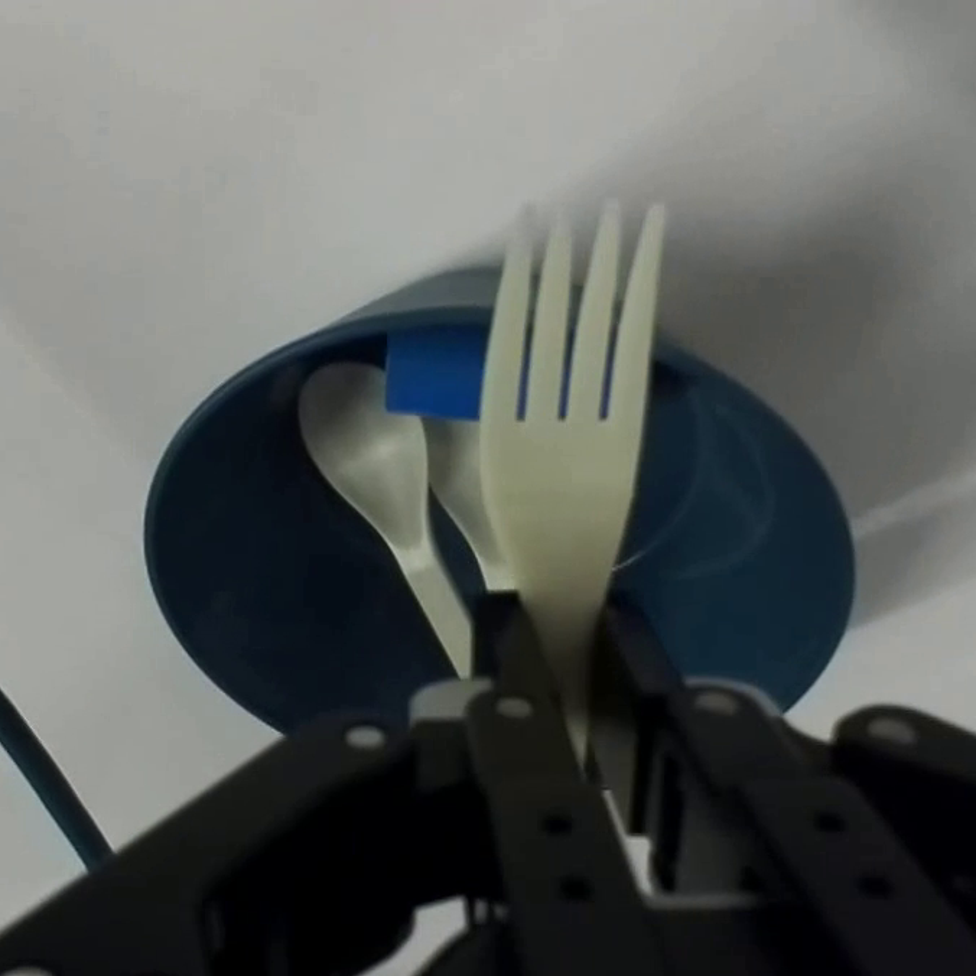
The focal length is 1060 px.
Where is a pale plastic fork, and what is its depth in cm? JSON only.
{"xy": [559, 423], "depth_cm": 16.5}
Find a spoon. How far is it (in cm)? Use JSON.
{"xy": [367, 442], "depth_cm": 29.2}
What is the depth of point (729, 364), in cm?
28.1
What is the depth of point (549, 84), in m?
0.234
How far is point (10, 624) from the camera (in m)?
0.412
